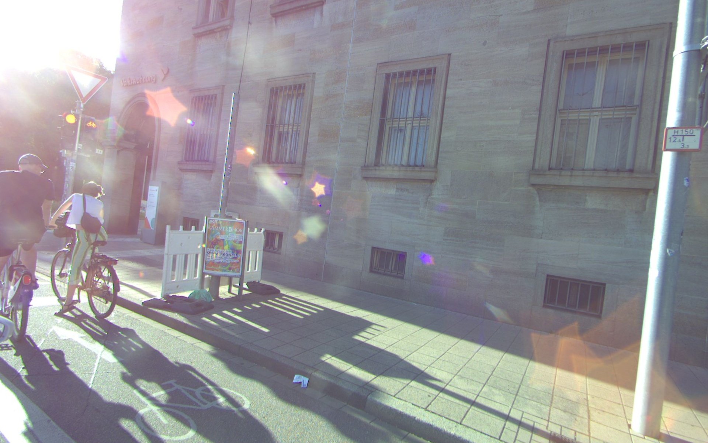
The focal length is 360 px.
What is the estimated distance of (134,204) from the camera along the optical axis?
14.5 meters

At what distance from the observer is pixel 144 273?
7580mm

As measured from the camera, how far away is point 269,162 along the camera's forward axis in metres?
9.73

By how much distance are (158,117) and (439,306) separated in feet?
36.0

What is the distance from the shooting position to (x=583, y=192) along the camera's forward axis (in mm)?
5836

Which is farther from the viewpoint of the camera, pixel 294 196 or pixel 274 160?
pixel 274 160

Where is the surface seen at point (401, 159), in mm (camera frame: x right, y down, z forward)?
(975, -1489, 7846)

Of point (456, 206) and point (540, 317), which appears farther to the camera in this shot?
point (456, 206)

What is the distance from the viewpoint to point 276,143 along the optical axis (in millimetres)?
9824

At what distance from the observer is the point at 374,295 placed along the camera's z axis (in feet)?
24.7

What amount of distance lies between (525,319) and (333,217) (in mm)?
4388

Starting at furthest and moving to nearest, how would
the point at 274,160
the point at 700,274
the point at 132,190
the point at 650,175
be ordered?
the point at 132,190
the point at 274,160
the point at 650,175
the point at 700,274

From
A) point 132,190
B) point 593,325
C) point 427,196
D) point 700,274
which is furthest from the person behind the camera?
point 132,190

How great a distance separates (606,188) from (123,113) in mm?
15085

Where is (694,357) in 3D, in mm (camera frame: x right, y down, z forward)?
(4700, 1682, 5042)

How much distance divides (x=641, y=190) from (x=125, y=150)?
615 inches

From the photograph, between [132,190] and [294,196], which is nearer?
[294,196]

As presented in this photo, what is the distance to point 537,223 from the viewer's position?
616 centimetres

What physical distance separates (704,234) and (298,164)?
7.49 meters

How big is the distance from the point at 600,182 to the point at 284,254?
6.64 m

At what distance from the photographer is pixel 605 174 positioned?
5.59m

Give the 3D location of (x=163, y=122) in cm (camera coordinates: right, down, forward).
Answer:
(-637, -348, 1207)

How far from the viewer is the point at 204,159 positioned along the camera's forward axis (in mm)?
10879
